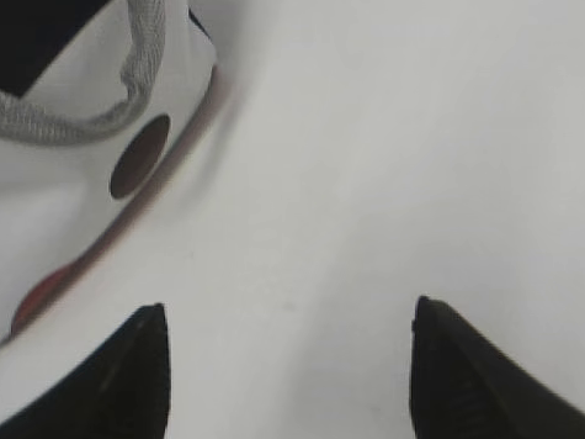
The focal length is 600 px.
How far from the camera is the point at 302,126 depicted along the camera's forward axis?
0.365m

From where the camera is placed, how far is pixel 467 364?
0.304ft

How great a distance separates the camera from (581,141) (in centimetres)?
34.6

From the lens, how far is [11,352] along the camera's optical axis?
0.300 metres

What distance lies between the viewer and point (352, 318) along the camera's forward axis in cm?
29.8

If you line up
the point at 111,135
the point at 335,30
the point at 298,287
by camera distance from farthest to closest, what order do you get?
1. the point at 335,30
2. the point at 298,287
3. the point at 111,135

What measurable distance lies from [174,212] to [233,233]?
0.037 m

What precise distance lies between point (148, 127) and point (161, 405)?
0.209 metres

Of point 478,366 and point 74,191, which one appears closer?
point 478,366

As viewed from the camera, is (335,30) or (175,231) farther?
(335,30)

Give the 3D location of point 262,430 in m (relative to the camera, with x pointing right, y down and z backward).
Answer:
(-0.013, 0.095, -0.273)

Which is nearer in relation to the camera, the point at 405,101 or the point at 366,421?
the point at 366,421

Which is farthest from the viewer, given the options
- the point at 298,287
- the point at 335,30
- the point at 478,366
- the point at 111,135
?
the point at 335,30

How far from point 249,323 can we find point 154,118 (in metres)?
0.112

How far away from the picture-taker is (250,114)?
0.372 m

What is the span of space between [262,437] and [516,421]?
21.1 centimetres

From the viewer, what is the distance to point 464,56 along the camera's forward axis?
0.386 metres

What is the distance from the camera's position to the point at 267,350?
292mm

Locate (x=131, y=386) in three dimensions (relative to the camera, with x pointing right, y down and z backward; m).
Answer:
(-0.025, 0.026, -0.094)

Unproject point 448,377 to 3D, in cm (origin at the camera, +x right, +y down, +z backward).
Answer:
(2.5, 2.5, -9.7)

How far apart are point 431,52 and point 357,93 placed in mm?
59

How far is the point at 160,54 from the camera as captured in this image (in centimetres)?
26.1
